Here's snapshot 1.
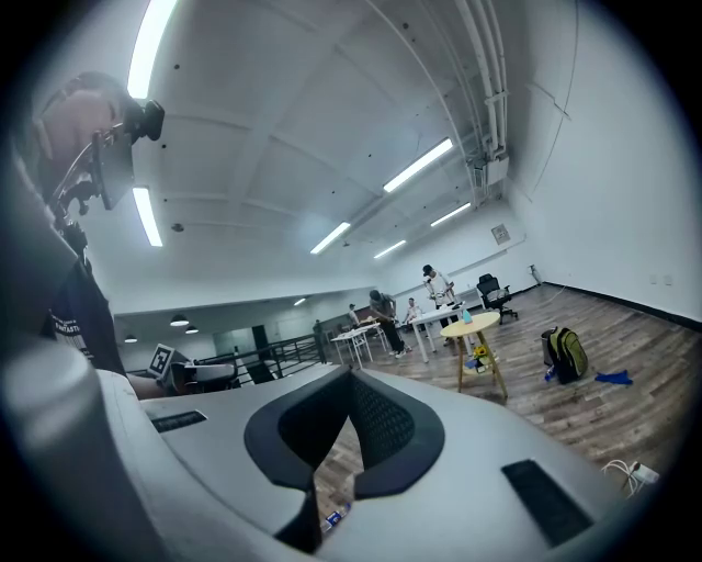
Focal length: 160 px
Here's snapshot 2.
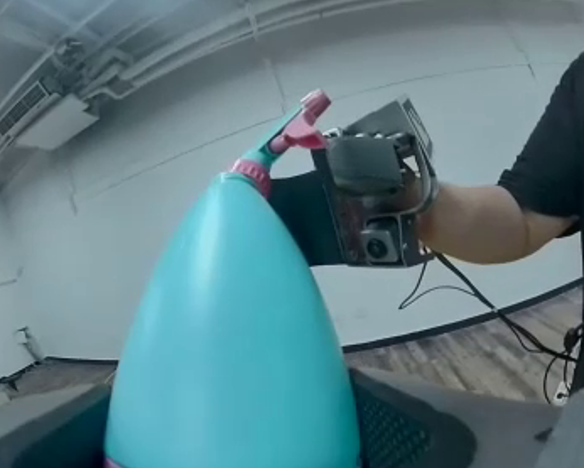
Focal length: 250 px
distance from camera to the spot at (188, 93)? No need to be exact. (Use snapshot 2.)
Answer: 8 feet.
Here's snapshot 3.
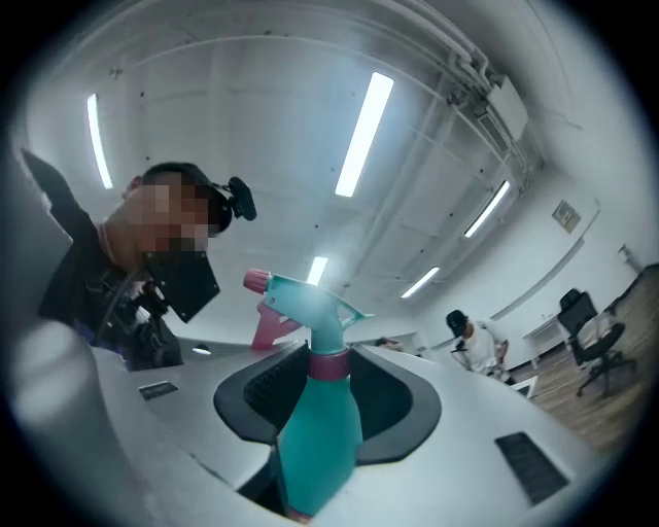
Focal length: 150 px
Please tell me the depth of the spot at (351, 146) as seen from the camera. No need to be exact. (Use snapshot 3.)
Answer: 4 feet.
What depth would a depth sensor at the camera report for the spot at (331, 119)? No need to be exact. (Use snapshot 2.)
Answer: 7 feet.
